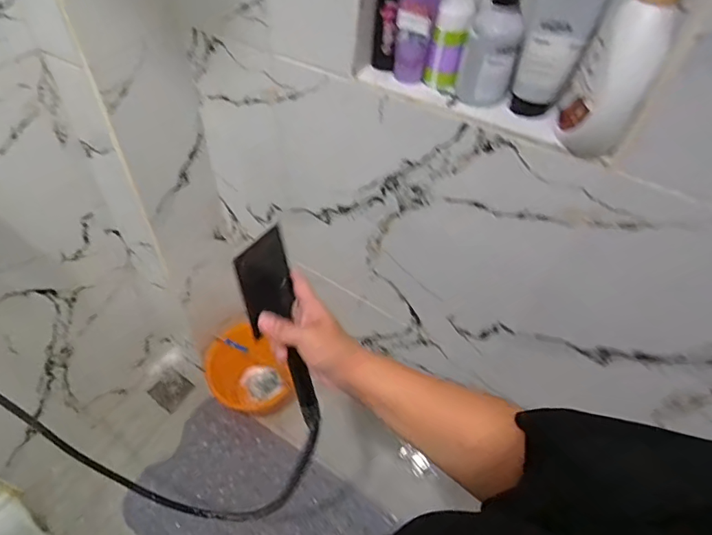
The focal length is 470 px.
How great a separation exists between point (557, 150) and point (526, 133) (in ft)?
0.13

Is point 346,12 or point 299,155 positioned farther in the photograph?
point 299,155

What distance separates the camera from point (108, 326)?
129.2 centimetres

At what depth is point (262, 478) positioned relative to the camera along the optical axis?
48.80 inches

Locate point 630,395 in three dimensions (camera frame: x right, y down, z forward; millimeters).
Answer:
(403, 187, 788)

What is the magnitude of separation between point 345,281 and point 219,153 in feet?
1.28

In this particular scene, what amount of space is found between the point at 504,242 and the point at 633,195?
18.6 cm

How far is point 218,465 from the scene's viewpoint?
4.124ft

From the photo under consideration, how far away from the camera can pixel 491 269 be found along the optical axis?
782mm

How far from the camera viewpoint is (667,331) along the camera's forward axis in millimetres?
685

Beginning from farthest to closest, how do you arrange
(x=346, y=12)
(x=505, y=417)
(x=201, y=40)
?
(x=201, y=40)
(x=346, y=12)
(x=505, y=417)

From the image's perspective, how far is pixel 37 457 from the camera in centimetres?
108.3

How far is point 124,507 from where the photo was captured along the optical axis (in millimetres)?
1176

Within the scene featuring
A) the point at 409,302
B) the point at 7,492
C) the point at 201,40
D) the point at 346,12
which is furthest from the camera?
the point at 7,492

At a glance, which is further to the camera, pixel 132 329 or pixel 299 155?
pixel 132 329

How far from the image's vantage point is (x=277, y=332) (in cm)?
46.4

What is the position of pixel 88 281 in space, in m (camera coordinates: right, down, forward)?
(-0.630, 0.033, 1.030)

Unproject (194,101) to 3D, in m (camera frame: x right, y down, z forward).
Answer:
(-0.324, -0.332, 0.883)

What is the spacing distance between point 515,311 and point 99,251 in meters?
0.88

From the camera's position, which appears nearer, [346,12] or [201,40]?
[346,12]

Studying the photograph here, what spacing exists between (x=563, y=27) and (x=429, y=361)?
70.0cm

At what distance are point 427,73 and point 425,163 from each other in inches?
4.90

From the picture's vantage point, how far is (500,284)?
2.603 feet
